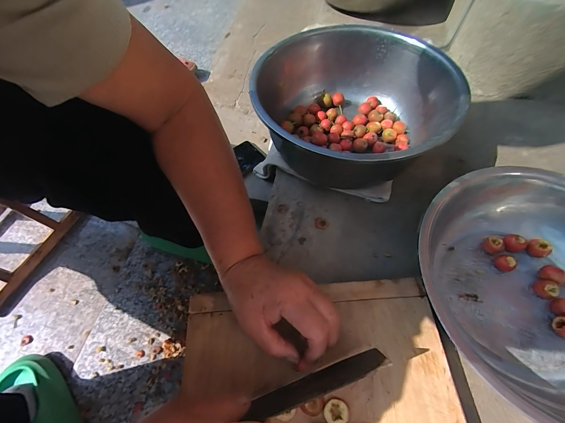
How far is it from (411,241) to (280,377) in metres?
0.24

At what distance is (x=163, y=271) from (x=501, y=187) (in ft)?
2.00

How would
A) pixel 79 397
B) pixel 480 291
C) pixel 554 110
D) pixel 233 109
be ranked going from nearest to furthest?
1. pixel 480 291
2. pixel 79 397
3. pixel 554 110
4. pixel 233 109

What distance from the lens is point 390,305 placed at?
12.34 inches

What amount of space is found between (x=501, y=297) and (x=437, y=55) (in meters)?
0.36

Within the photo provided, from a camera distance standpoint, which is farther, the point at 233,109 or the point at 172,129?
the point at 233,109

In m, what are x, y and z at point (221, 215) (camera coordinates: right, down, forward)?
(-0.066, 0.005, 0.290)

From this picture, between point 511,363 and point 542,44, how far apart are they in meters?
0.52

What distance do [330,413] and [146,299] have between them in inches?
16.74

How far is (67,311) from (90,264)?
0.323 feet

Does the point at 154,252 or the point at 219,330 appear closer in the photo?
the point at 219,330

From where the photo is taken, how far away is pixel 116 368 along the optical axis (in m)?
0.48

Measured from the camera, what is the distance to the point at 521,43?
0.47 metres

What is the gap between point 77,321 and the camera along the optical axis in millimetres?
529

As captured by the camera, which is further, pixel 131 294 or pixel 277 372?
pixel 131 294

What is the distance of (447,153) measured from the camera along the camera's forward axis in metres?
0.46

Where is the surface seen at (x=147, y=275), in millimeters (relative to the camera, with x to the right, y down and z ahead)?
(-288, 136, 566)

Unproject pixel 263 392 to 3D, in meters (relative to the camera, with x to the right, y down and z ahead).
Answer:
(-0.020, 0.189, 0.277)

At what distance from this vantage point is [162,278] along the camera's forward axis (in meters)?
0.56

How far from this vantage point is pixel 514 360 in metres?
0.31

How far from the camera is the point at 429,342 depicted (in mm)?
291

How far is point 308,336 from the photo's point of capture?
0.25m

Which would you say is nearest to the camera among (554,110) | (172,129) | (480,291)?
(172,129)
